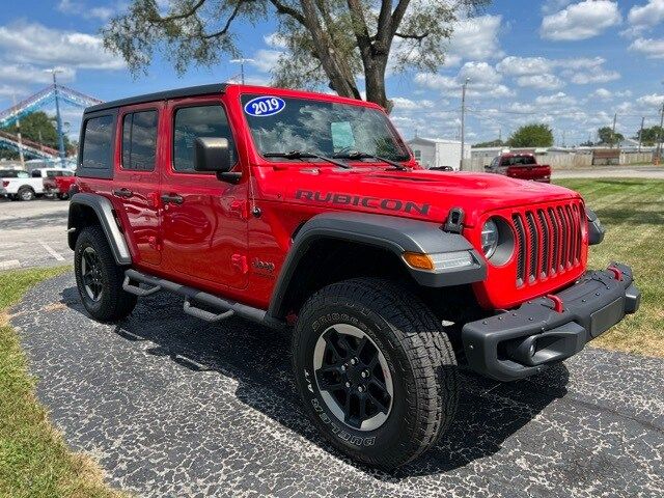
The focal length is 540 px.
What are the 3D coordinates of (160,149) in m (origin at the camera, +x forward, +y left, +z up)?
(3.96, 1.27, 0.73)

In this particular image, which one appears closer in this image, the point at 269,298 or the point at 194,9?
the point at 269,298

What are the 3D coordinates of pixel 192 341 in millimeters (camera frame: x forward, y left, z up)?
(4422, 1153, -767)

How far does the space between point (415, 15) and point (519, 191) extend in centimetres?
1146

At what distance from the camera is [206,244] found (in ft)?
11.7

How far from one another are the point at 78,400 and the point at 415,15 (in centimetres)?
1209

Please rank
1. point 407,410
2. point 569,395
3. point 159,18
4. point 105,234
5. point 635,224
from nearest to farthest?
point 407,410 → point 569,395 → point 105,234 → point 635,224 → point 159,18

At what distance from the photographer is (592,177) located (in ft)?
102

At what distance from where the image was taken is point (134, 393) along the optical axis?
137 inches

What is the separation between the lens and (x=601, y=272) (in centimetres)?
321

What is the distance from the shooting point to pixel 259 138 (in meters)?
3.31

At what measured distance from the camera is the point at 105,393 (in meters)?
3.48

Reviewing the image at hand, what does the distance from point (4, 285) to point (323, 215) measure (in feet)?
17.9

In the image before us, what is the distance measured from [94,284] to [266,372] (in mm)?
2221

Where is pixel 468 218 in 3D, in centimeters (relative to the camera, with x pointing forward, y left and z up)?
(237, -60, 14)

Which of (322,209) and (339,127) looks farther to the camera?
(339,127)

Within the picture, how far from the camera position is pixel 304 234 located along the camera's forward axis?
269 cm

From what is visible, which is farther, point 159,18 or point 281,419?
point 159,18

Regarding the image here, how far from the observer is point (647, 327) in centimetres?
445

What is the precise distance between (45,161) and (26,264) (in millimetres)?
46369

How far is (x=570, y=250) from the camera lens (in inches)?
117

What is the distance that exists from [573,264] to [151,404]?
2.65 meters

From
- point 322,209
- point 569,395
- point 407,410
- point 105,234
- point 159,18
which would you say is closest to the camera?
point 407,410
